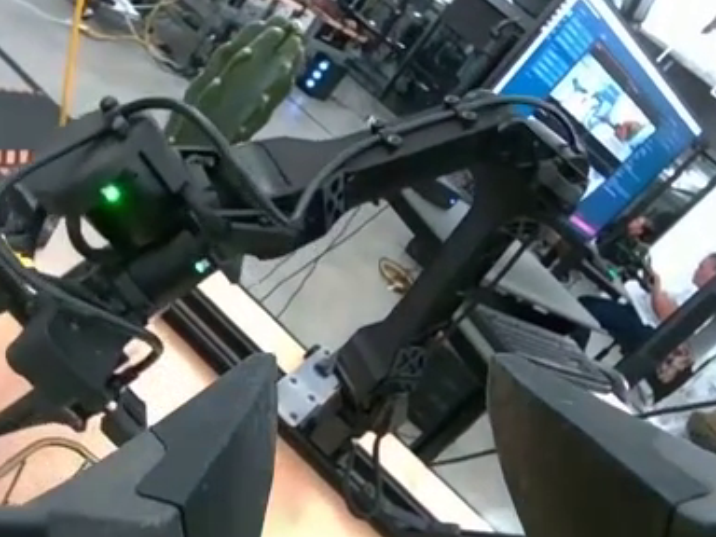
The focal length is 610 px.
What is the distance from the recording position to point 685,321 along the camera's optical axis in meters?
3.217

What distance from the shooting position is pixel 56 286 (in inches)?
13.54

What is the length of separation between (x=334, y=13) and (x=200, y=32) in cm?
130.9

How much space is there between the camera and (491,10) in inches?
202.55

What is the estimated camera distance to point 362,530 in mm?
630

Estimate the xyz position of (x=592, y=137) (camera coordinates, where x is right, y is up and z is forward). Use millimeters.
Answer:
(558, 314, 1483)

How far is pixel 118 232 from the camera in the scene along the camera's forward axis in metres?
0.341

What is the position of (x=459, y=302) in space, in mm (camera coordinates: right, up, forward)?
(96, -33, 586)

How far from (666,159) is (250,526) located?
183.7 cm

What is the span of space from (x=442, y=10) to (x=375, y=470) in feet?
17.123

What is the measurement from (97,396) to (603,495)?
317mm

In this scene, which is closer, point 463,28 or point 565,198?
point 565,198

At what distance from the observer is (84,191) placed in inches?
12.41

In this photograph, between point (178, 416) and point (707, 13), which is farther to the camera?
point (707, 13)

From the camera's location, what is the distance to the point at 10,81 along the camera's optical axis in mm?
2732

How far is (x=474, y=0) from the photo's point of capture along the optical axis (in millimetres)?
5168

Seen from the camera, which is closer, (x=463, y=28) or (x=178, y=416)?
(x=178, y=416)

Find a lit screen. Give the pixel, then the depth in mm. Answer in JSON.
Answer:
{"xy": [584, 77], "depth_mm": 1341}
